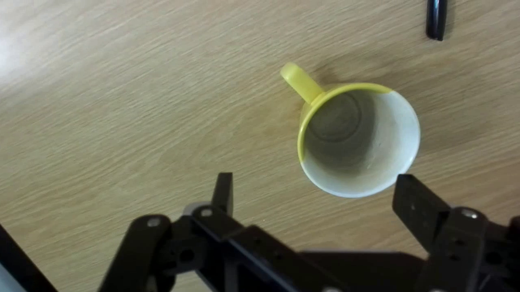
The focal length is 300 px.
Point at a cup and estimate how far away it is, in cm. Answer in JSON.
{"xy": [360, 129], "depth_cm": 32.5}
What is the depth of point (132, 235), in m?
0.100
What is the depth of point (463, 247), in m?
0.089
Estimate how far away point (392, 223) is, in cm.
37.5
